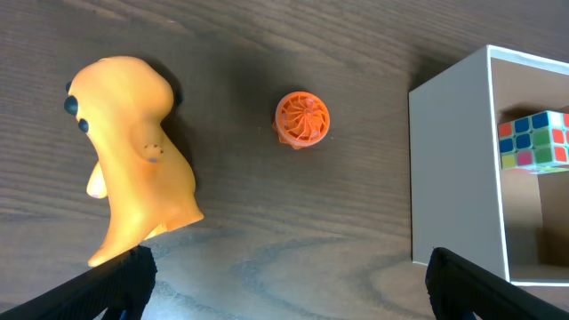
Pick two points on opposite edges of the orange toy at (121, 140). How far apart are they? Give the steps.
Real span ≈ 12.9 cm
Endpoints: (102, 59), (145, 238)
Span in the image = √((145 − 102)² + (238 − 59)²) = 184 px
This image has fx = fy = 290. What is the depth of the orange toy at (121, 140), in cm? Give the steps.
Depth = focal length × real span / span in the image = 290 × 12.9 / 184 = 20.3 cm
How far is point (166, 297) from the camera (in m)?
0.235
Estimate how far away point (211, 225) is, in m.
0.253
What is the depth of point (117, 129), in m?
0.191
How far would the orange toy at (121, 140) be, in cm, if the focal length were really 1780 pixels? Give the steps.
Depth = focal length × real span / span in the image = 1780 × 12.9 / 184 = 124.8 cm
